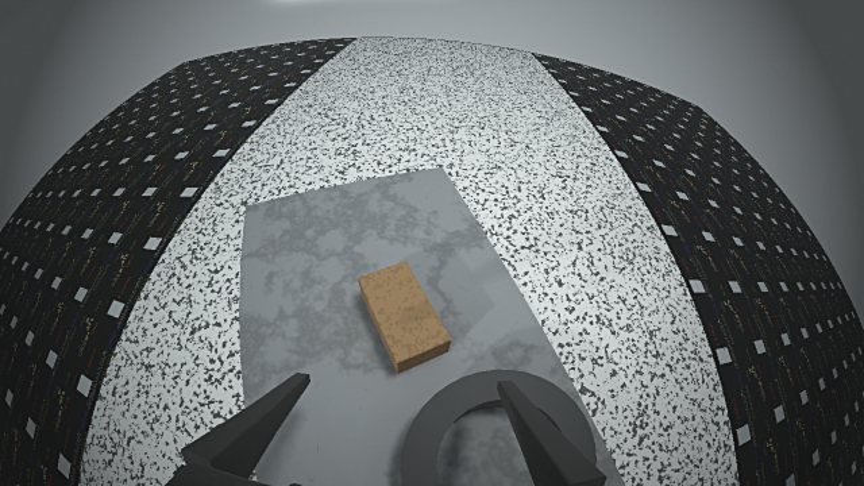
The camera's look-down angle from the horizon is 48°.
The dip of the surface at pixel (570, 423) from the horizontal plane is 0°.
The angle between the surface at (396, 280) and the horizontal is 0°.
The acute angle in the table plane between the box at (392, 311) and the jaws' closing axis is 63°.
